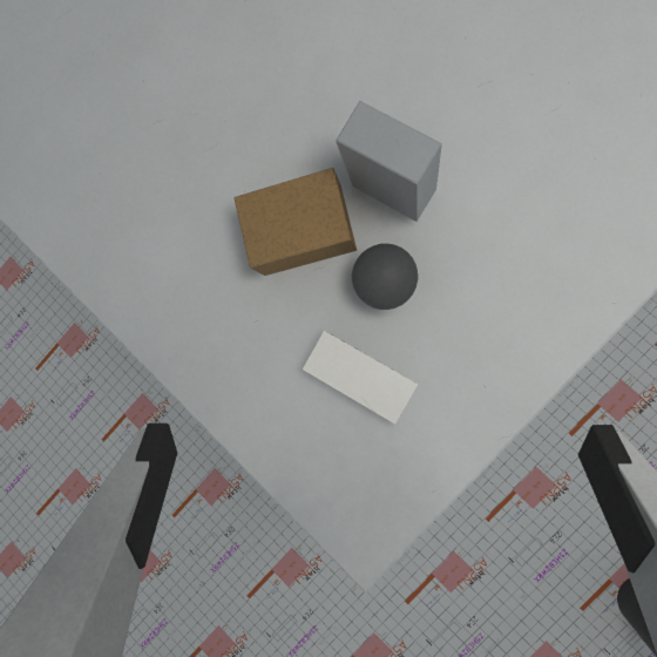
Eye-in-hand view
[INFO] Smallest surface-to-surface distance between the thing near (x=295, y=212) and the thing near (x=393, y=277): 0.8 cm
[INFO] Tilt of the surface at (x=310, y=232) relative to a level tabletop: 0°
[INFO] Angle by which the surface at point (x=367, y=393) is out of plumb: 90°
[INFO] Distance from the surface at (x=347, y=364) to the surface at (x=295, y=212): 10.5 cm
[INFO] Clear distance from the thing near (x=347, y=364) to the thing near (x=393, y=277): 3.0 cm
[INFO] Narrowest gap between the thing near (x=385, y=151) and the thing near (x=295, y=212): 0.8 cm
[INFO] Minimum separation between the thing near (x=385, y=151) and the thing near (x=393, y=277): 2.4 cm
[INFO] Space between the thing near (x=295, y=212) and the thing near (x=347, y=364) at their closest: 4.9 cm
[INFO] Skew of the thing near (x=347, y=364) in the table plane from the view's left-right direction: 30°
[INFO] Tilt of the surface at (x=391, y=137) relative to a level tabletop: 0°
